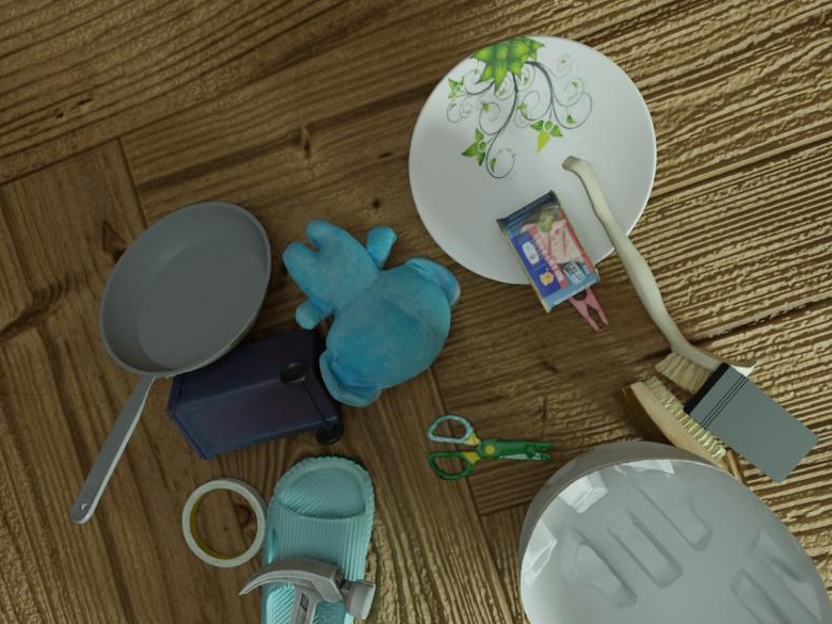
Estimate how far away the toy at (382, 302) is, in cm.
95.7
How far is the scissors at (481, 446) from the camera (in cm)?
98.2
